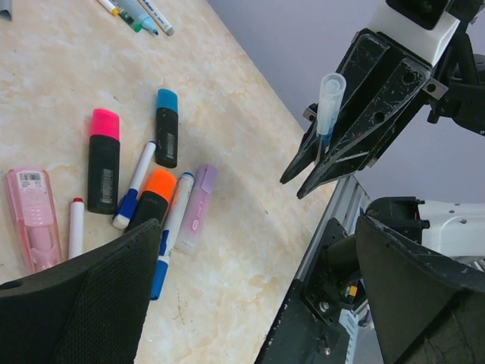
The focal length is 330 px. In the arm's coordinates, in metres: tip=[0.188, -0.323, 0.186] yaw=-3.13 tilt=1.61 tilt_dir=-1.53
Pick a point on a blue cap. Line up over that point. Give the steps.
Blue cap: pixel (166, 96)
Where the gripper would land: (101, 325)
Error right in the image ≈ -0.018 m, ignoring height (the point only appears right of the landing spot because of the viewpoint)
Error up in the image ≈ 0.258 m
Image right, in the arm's axes = (cos(yaw), sin(yaw)) = (cos(-3.13), sin(-3.13)) = (-1.000, -0.012)
Image up, in the arm's axes = (-sin(yaw), cos(yaw)) = (0.012, -1.000)
Move = error right × image right + error up × image up = -0.018 × (-1.000, -0.012) + 0.258 × (0.012, -1.000) = (0.021, -0.258) m
Goal = tip + move = (0.188, -0.323) + (0.021, -0.258) = (0.209, -0.581) m
Distance to move = √(0.021² + (-0.258)²) = 0.259 m
Lined up already (within 0.02 m)? 0.259 ≥ 0.02, so no
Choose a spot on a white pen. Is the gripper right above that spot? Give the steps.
White pen: pixel (76, 208)
Where the gripper would land: (101, 325)
Error right in the image ≈ -0.052 m
Error up in the image ≈ 0.075 m
Image right, in the arm's axes = (cos(yaw), sin(yaw)) = (cos(-3.13), sin(-3.13)) = (-1.000, -0.012)
Image up, in the arm's axes = (-sin(yaw), cos(yaw)) = (0.012, -1.000)
Move = error right × image right + error up × image up = -0.052 × (-1.000, -0.012) + 0.075 × (0.012, -1.000) = (0.053, -0.074) m
Goal = tip + move = (0.188, -0.323) + (0.053, -0.074) = (0.241, -0.397) m
Distance to move = √(0.053² + (-0.074)²) = 0.091 m
Lined up (within 0.02 m)? 0.091 ≥ 0.02, so no
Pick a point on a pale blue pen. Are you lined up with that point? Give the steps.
Pale blue pen: pixel (142, 18)
Where the gripper would land: (101, 325)
Error right in the image ≈ -0.086 m, ignoring height (the point only appears right of the landing spot because of the viewpoint)
Error up in the image ≈ 0.379 m
Image right, in the arm's axes = (cos(yaw), sin(yaw)) = (cos(-3.13), sin(-3.13)) = (-1.000, -0.012)
Image up, in the arm's axes = (-sin(yaw), cos(yaw)) = (0.012, -1.000)
Move = error right × image right + error up × image up = -0.086 × (-1.000, -0.012) + 0.379 × (0.012, -1.000) = (0.091, -0.378) m
Goal = tip + move = (0.188, -0.323) + (0.091, -0.378) = (0.279, -0.701) m
Distance to move = √(0.091² + (-0.378)²) = 0.389 m
Lined up (within 0.02 m)? 0.389 ≥ 0.02, so no
